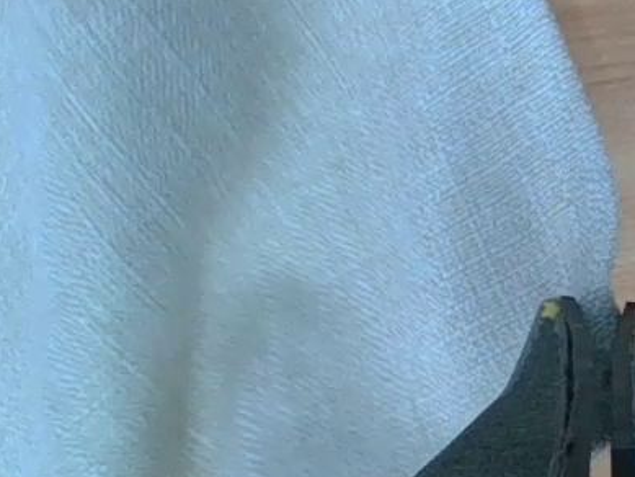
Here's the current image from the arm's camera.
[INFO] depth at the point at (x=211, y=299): 190 millimetres
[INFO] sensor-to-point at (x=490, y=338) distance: 172 millimetres
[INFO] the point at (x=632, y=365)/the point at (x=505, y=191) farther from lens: the point at (x=505, y=191)
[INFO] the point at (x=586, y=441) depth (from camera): 97 millimetres
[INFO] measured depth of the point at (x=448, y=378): 177 millimetres
